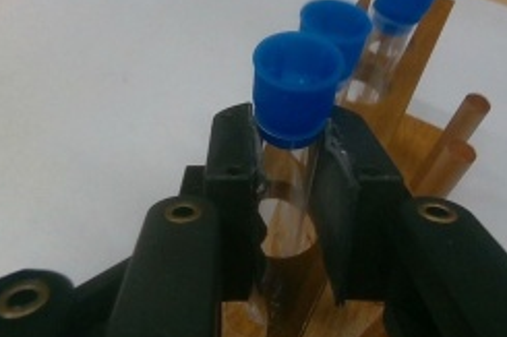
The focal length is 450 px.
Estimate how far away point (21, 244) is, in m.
0.19
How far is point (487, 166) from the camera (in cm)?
23.7
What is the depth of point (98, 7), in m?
0.32
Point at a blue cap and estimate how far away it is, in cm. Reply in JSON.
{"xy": [296, 58], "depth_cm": 7.6}
